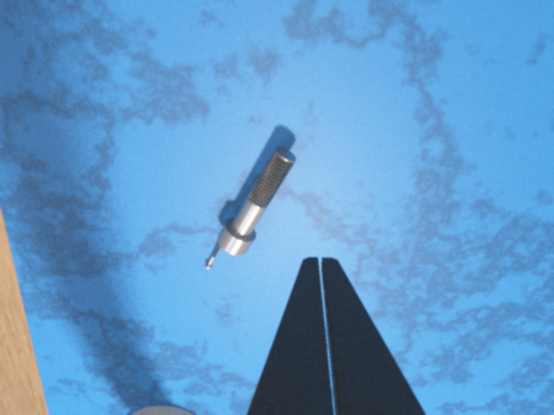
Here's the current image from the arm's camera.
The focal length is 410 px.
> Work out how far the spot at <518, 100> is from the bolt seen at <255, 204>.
17.7 cm
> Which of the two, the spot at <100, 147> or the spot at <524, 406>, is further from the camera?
the spot at <524, 406>
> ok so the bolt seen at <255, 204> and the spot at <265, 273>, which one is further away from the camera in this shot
the spot at <265, 273>
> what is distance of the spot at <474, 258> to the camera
32.3 cm
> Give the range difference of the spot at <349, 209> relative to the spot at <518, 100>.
4.8 cm
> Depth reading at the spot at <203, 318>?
37.1 cm
